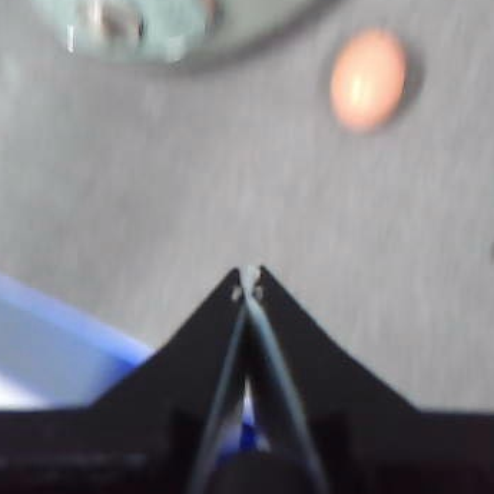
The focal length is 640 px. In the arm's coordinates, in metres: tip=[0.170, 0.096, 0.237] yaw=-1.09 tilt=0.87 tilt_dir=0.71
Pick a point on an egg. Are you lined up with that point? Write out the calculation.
Egg: at (370, 78)
Spot straight below the gripper: (357, 407)
Error right in the picture ≈ 0.023 m
Error up in the picture ≈ 0.175 m
Picture right, in the arm's axes = (cos(yaw), sin(yaw)) = (cos(-1.09), sin(-1.09)) = (0.462, -0.887)
Picture up, in the arm's axes = (-sin(yaw), cos(yaw)) = (0.887, 0.462)
Move = error right · picture right + error up · picture up = 0.023 · (0.462, -0.887) + 0.175 · (0.887, 0.462) = (0.166, 0.060) m
New position = tip + move = (0.170, 0.096) + (0.166, 0.060) = (0.336, 0.156) m
Length of the move = √(0.166² + 0.060²) = 0.177 m
Lined up (within 0.02 m)? 0.177 ≥ 0.02, so no
